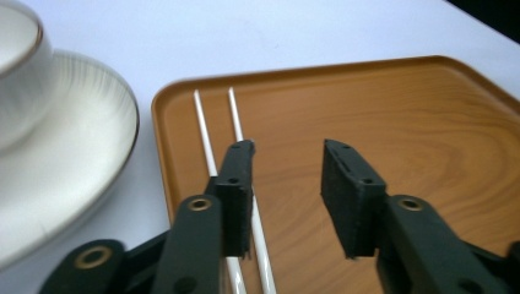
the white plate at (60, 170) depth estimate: 17.0 centimeters.
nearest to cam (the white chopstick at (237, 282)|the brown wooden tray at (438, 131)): The white chopstick.
